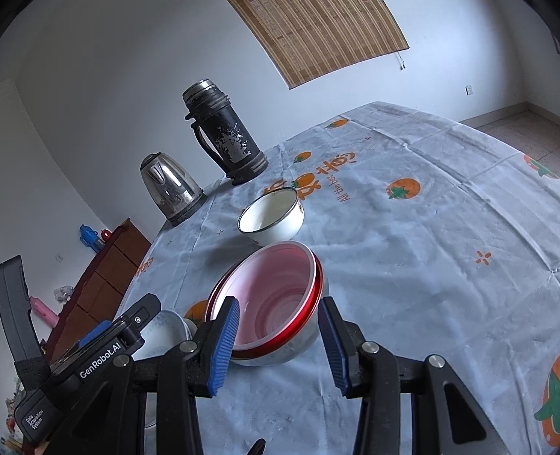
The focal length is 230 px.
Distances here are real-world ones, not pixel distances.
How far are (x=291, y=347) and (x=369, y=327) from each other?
0.078 metres

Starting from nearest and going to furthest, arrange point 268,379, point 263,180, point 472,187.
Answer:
point 268,379, point 472,187, point 263,180

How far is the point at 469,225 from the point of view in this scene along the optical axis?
0.198m

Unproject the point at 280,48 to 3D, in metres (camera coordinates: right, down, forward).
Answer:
(0.013, -1.436, 1.437)

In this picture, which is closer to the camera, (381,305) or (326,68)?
(381,305)

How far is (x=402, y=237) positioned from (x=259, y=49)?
187.1 centimetres

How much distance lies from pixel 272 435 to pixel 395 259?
215mm

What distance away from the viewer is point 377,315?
0.190 meters

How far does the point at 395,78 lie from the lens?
1.498 m

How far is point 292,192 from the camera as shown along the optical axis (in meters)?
0.362

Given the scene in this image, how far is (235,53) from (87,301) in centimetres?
238.8

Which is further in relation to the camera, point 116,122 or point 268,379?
point 116,122

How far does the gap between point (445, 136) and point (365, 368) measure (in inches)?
18.70

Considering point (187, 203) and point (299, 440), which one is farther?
point (187, 203)

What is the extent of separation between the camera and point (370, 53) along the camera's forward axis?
4.634 ft

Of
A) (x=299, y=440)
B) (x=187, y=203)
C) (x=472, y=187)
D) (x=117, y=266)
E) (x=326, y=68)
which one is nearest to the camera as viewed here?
(x=299, y=440)

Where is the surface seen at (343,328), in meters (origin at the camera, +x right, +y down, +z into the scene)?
(0.027, 0.042, 0.088)

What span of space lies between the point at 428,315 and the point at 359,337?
0.129 meters

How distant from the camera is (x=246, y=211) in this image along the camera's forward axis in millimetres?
389

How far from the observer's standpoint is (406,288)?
19.4 cm

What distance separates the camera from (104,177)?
195.2cm

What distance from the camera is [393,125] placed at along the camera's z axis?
0.489 m

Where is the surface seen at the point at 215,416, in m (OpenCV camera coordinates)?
(-0.068, 0.196, 0.175)
